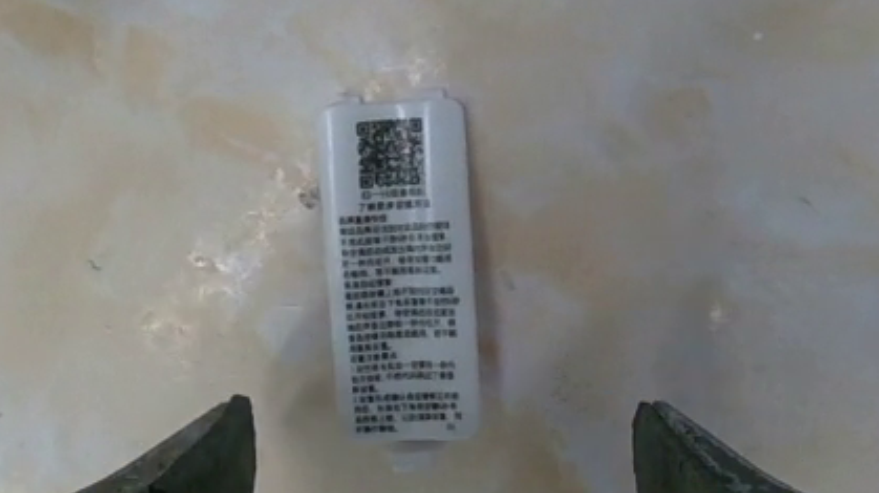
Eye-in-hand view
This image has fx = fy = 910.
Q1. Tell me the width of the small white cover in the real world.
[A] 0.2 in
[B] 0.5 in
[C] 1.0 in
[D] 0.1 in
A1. C

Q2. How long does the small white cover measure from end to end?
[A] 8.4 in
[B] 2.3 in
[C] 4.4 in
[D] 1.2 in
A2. B

